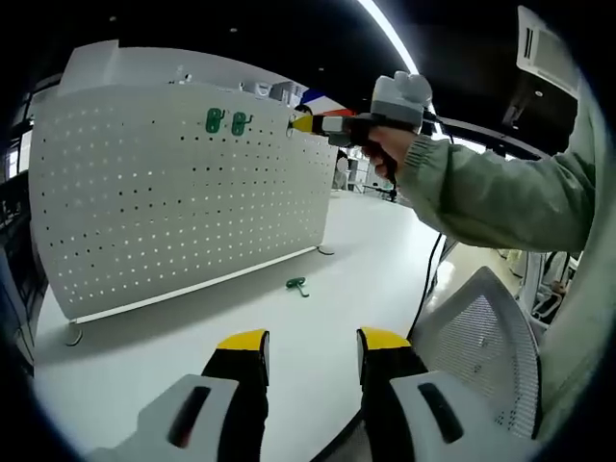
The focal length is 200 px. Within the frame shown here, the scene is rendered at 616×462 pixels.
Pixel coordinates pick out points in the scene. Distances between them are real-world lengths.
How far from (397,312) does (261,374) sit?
38.5 cm

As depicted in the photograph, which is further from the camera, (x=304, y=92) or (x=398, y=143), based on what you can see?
(x=304, y=92)

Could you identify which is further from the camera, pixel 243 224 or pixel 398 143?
pixel 243 224

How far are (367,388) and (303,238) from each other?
510mm

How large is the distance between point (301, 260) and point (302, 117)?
0.37m

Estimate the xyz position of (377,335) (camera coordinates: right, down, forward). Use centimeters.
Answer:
(3.6, 5.4, 9.7)

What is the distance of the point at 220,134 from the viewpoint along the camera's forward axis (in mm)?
292

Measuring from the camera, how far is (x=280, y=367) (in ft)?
0.78

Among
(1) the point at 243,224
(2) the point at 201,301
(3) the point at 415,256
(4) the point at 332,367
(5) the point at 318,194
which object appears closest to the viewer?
(4) the point at 332,367

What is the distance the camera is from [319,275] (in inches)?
19.12

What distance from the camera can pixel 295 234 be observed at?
53.8 centimetres

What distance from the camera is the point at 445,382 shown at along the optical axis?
0.05 metres

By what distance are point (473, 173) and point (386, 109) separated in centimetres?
12.2

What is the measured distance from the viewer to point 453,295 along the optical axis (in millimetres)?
293

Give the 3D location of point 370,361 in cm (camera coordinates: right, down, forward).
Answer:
(2.7, 5.7, 7.6)

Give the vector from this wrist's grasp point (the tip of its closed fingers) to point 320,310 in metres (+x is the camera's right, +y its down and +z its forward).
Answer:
(0.021, 0.091, 0.242)

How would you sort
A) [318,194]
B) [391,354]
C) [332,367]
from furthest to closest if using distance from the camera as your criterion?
[318,194], [332,367], [391,354]

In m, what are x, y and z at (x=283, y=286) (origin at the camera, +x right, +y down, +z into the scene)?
(-0.059, 0.110, 0.424)

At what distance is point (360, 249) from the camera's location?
674mm

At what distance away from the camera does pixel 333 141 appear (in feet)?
0.83

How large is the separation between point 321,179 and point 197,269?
1.261 ft

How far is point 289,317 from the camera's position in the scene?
1.108 ft

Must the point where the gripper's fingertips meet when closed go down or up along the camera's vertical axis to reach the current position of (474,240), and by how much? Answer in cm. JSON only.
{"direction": "up", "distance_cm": 4.4}

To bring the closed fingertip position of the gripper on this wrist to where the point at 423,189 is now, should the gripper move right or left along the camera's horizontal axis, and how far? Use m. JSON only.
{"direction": "right", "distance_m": 0.121}

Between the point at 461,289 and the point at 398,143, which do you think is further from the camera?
the point at 461,289

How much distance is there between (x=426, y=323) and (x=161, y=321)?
1.549ft

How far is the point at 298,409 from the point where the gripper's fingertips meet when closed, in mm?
167
